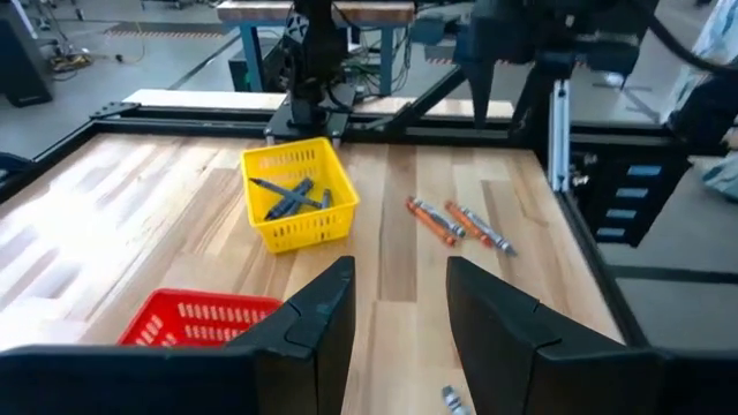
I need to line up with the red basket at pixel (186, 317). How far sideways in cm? 16.8 to the left
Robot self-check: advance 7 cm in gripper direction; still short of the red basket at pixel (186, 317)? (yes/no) Yes
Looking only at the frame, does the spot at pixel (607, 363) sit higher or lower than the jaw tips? Lower
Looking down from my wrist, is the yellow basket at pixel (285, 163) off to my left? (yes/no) Yes
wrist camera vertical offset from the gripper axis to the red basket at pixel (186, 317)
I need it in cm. 13.7 down
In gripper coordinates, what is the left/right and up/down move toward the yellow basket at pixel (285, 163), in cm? 12.7 to the left and 5.5 down
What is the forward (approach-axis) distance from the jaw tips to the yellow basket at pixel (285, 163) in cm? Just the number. 39.5
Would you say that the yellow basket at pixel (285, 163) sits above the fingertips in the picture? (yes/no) Yes
